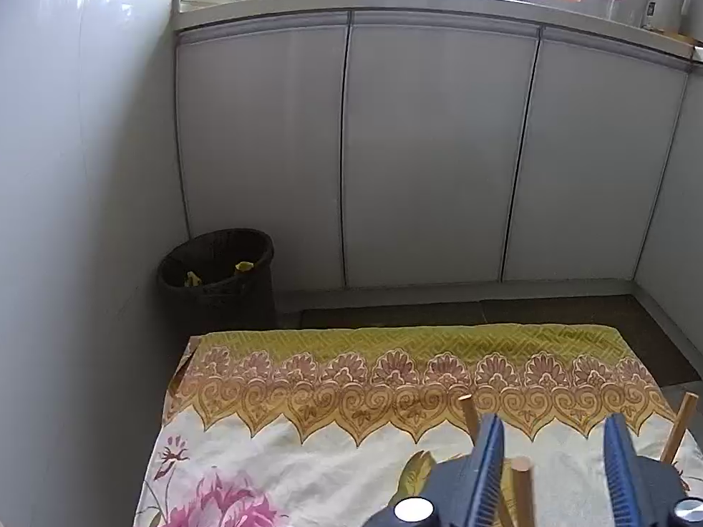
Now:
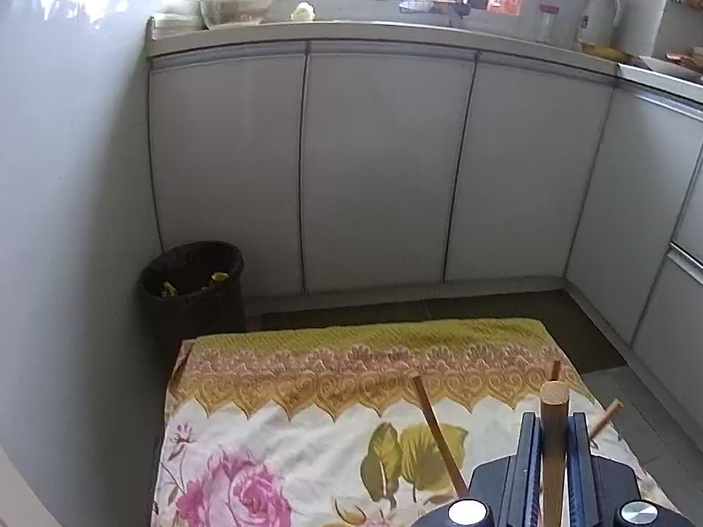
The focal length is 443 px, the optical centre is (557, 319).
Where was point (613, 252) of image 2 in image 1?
[691, 254]
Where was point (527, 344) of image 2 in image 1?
[603, 355]
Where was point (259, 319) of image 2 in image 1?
[296, 317]
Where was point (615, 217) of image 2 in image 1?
[693, 214]
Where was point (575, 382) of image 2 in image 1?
[660, 403]
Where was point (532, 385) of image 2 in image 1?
[609, 408]
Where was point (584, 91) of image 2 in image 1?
[658, 75]
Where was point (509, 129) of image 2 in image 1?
[576, 114]
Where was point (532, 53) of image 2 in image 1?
[601, 30]
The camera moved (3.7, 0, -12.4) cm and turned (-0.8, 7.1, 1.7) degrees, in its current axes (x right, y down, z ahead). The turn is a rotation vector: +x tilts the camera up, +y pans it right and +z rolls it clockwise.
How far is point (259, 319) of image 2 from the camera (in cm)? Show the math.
Match in image 1: (296, 317)
Lens distortion: too large to triangulate
Depth: about 100.9 cm
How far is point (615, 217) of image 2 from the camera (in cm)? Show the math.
Match in image 1: (693, 214)
Lens distortion: too large to triangulate
Depth: about 118.8 cm
